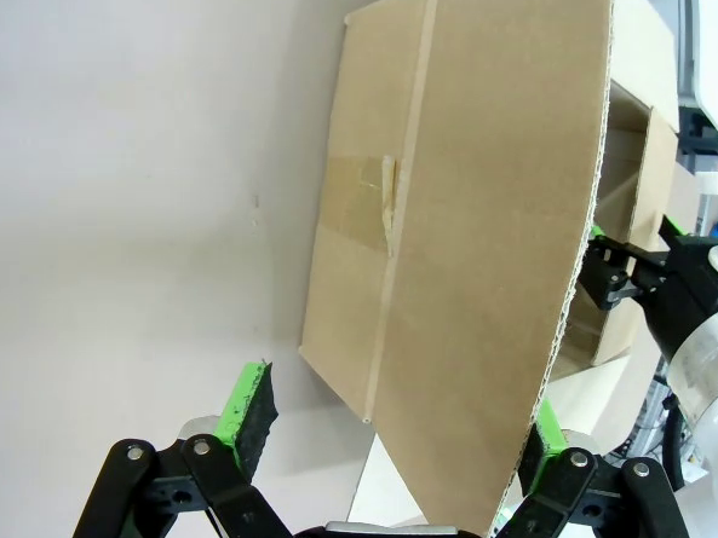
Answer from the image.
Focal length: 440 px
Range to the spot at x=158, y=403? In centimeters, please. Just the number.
28.9
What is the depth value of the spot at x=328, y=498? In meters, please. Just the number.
0.397
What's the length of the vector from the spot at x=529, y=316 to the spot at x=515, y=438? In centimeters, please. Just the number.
3.9
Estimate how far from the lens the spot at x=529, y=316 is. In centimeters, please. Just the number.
12.8
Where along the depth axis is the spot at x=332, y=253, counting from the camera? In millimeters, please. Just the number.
286
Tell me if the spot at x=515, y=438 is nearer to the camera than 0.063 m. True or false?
false
